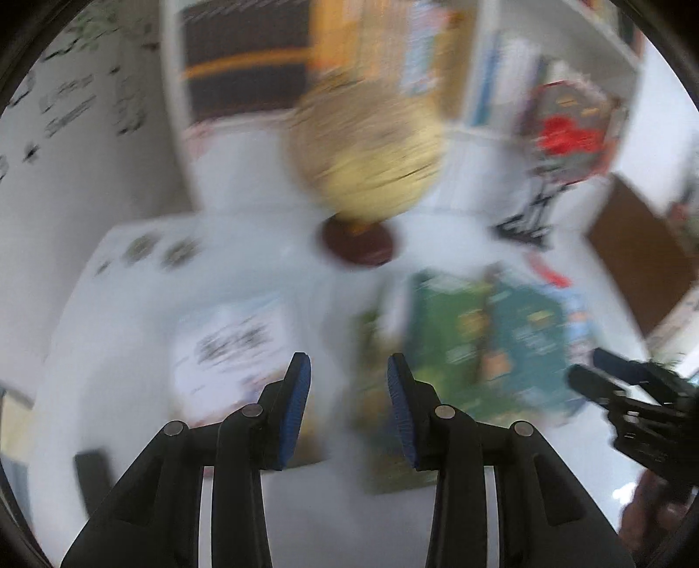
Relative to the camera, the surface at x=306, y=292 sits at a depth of 0.375 meters.
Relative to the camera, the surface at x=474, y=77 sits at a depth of 0.302 meters.
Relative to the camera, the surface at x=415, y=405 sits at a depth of 0.082 meters.
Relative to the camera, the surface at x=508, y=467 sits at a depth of 0.053 meters.
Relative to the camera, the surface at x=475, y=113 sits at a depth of 0.393 meters.
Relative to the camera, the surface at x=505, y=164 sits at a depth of 0.435 meters.
